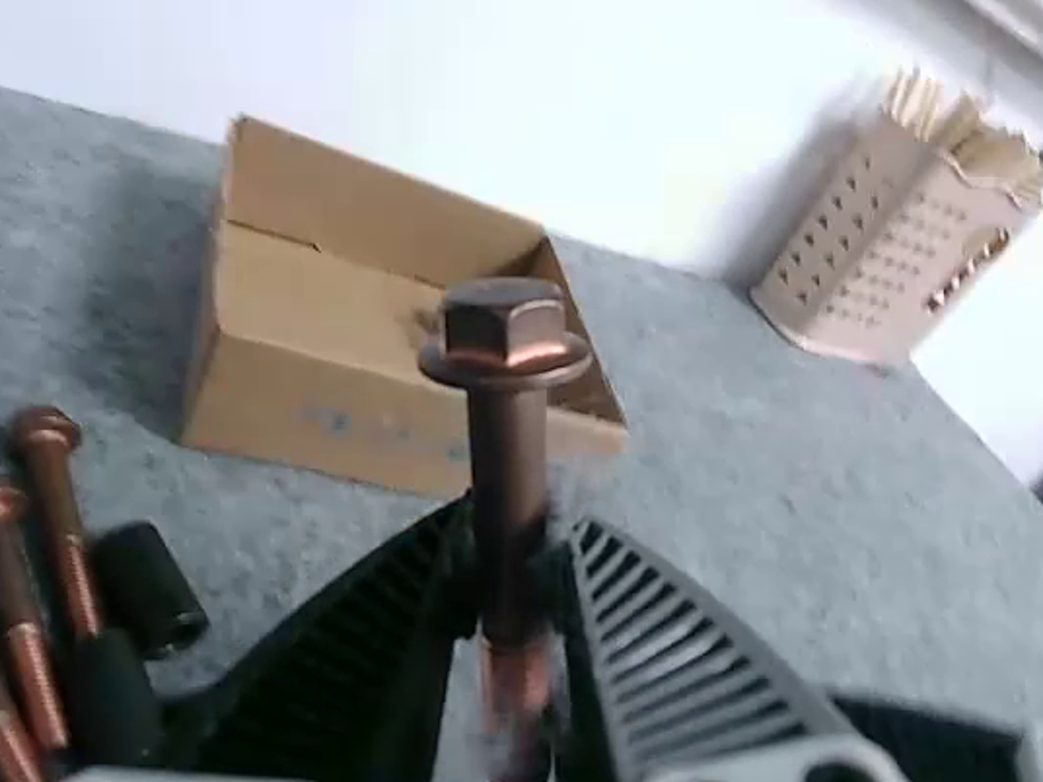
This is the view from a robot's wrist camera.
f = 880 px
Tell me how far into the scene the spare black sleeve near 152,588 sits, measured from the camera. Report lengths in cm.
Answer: approximately 22.1 cm
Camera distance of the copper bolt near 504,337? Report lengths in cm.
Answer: approximately 10.0 cm
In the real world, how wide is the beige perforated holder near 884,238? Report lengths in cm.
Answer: approximately 11.5 cm
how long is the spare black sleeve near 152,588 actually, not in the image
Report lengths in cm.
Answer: approximately 3.6 cm
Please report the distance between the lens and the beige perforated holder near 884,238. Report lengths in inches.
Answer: approximately 21.0 in
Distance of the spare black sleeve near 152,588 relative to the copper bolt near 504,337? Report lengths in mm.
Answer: approximately 163 mm
